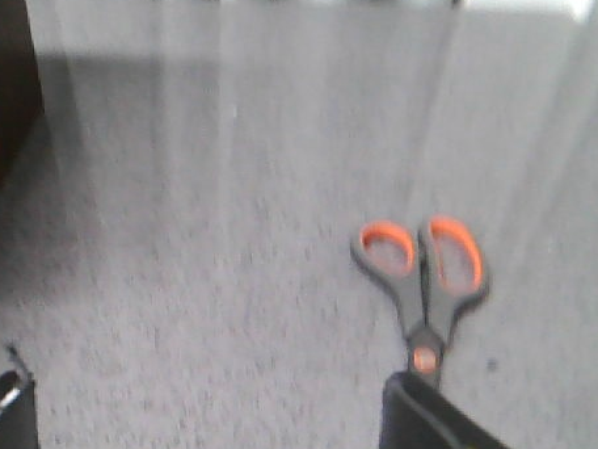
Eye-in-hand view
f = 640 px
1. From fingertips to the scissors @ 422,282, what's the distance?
about 279 mm
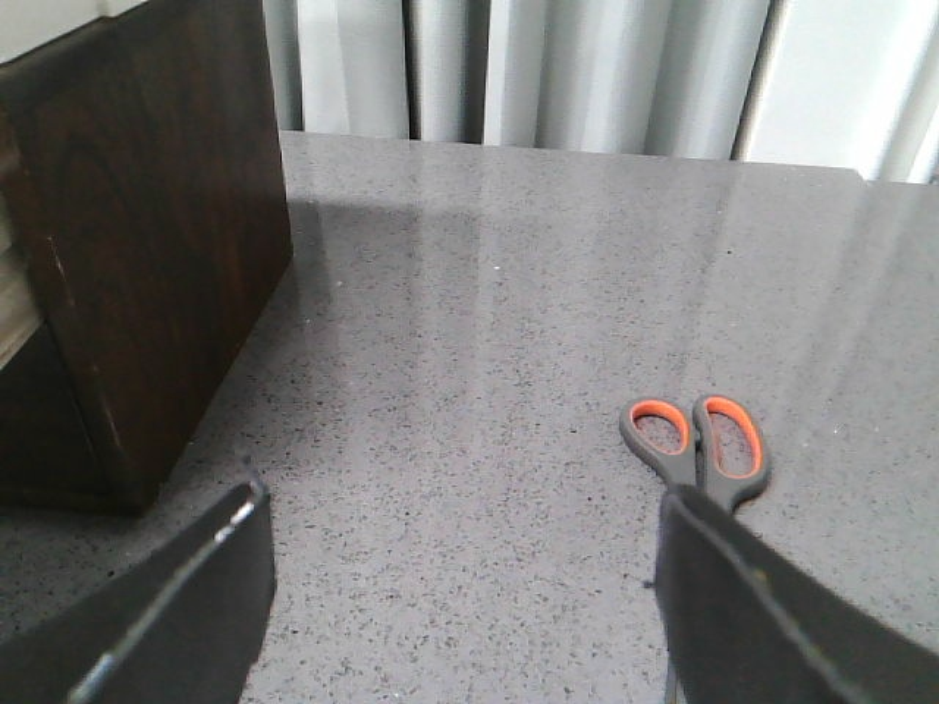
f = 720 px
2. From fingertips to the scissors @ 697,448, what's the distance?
about 306 mm
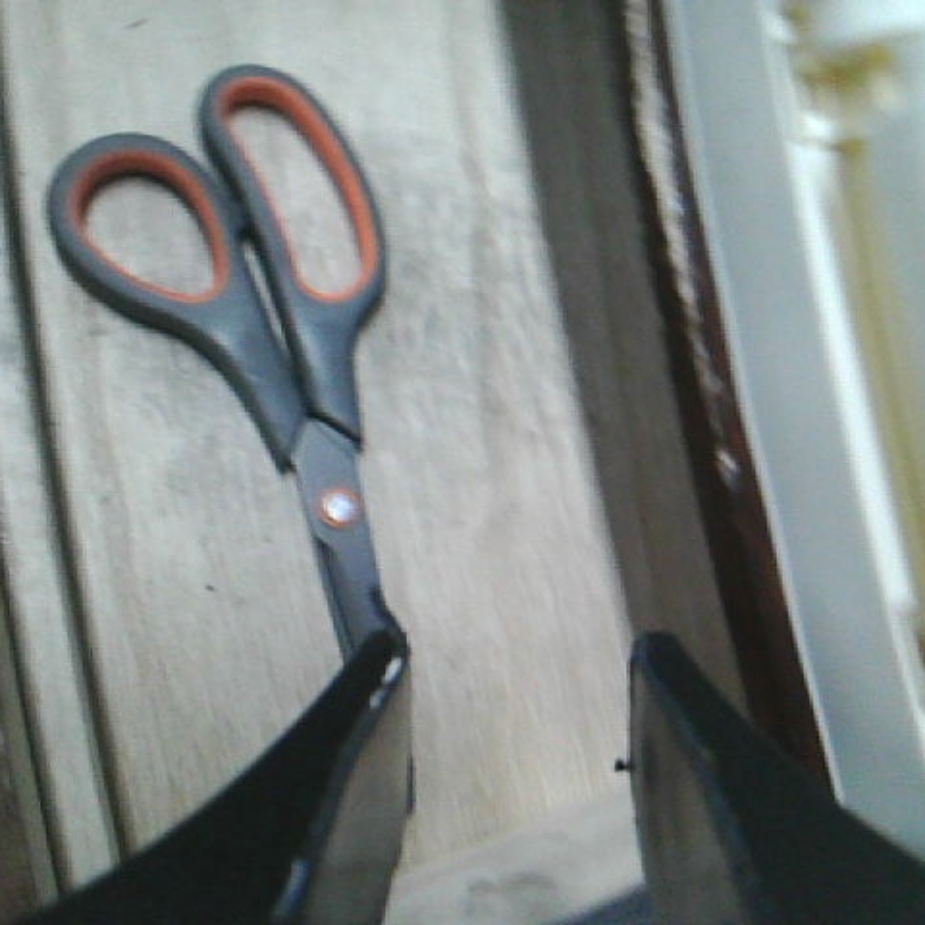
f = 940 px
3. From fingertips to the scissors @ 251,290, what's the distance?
about 153 mm
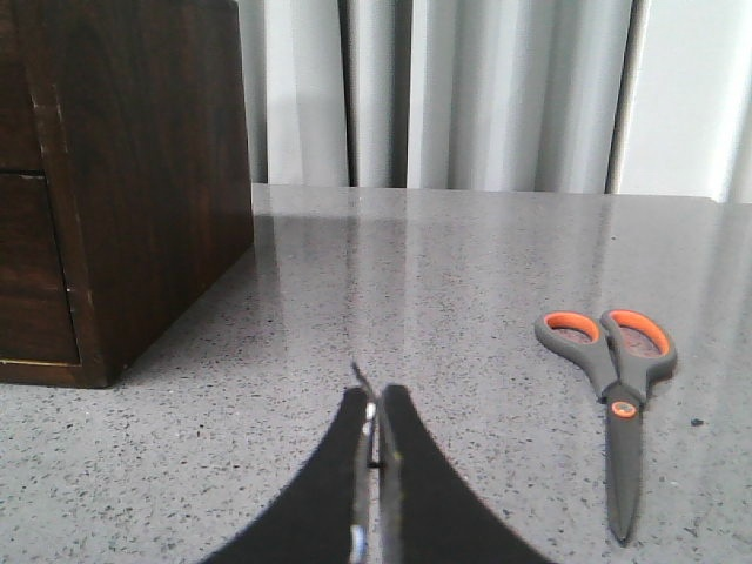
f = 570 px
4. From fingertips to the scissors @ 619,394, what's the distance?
about 217 mm
